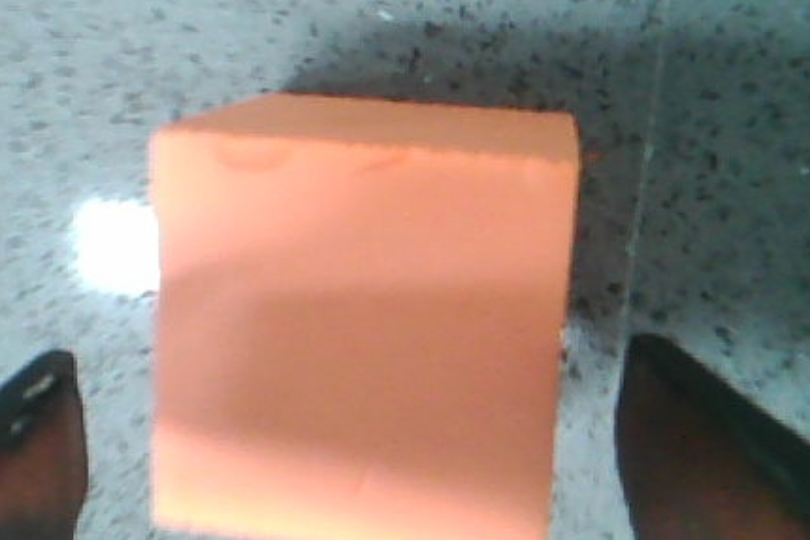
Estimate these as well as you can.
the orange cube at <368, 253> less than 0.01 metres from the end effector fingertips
no
